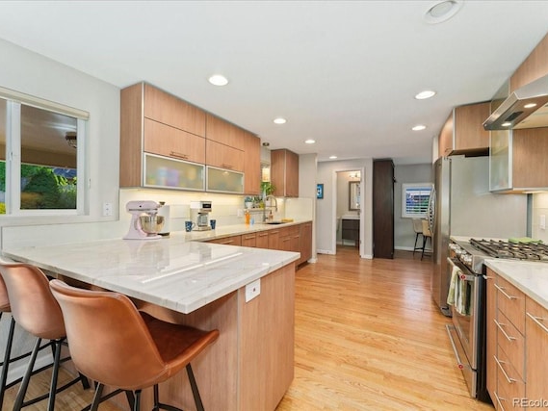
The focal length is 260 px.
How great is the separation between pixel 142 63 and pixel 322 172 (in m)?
4.83

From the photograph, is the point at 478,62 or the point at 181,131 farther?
the point at 181,131

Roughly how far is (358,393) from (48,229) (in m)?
2.44

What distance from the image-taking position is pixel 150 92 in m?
2.28

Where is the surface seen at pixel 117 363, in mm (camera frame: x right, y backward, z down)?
(-509, -819, 513)

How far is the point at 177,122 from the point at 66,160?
1.00 m

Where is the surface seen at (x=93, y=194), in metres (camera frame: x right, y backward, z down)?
(-1.55, -2.15, -0.09)

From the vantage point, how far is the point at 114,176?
7.56 ft

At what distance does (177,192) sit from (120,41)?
150 centimetres

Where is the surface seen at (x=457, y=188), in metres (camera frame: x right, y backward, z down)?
(1.89, -2.70, -0.18)

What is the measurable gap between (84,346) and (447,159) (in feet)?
10.7

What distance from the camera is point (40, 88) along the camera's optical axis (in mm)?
1834

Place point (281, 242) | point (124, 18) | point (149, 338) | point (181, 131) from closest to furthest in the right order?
point (149, 338), point (124, 18), point (181, 131), point (281, 242)

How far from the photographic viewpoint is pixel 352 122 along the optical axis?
333cm

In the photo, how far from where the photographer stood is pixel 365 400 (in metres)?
1.60

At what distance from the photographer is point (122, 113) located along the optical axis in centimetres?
234

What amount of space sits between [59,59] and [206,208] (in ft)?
6.12

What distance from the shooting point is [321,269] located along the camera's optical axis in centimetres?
471

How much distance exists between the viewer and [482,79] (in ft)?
7.09

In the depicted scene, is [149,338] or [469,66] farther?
[469,66]

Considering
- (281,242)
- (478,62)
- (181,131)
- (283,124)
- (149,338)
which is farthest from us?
(281,242)

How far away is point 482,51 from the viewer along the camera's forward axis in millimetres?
1781

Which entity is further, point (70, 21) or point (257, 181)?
point (257, 181)
